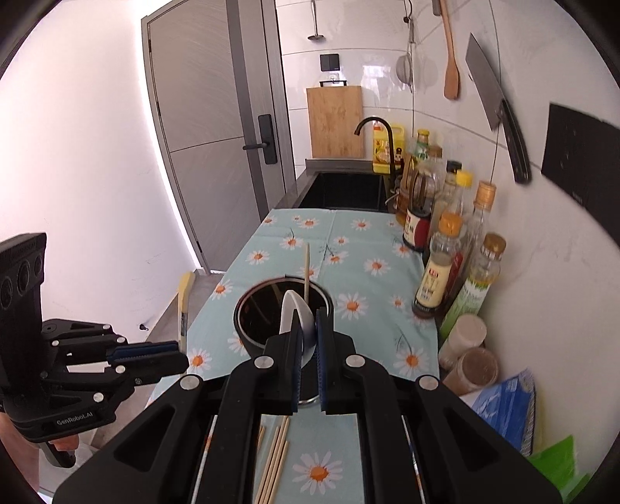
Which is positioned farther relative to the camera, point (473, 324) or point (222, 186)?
point (222, 186)

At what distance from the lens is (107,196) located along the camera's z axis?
99.9 cm

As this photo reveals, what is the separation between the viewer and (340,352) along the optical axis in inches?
3.47

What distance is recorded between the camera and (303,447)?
9.72 inches

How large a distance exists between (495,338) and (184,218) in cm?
185.6

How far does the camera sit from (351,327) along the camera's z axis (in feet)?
1.336

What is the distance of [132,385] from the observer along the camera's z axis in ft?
0.325

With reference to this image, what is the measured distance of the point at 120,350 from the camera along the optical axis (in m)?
0.116

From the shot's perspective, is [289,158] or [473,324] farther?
[289,158]

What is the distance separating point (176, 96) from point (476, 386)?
171.8 centimetres

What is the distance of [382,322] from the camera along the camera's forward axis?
1.329 ft

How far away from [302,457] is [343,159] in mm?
1147

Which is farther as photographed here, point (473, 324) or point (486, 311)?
point (486, 311)

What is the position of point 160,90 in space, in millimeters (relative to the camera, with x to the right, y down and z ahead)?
(-920, -1044, 991)

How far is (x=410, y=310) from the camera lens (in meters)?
0.417

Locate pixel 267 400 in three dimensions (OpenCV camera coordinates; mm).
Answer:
(-13, 46, 66)

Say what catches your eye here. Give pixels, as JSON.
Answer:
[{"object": "wooden chopsticks", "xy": [275, 461]}, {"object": "white ceramic spoon", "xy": [307, 321]}]

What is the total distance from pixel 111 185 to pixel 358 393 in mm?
1586
